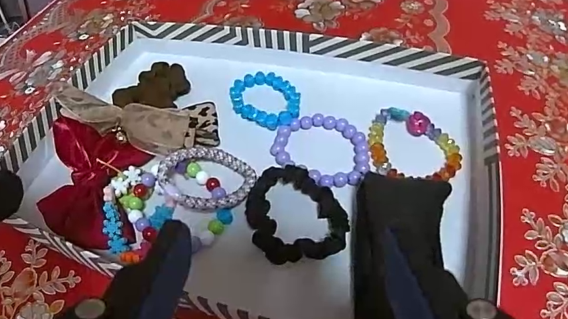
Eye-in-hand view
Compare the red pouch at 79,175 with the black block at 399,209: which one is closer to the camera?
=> the black block
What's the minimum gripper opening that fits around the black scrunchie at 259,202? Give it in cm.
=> 5.8 cm
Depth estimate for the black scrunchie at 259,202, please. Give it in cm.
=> 24.5 cm
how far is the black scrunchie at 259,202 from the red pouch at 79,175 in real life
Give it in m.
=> 0.125 m
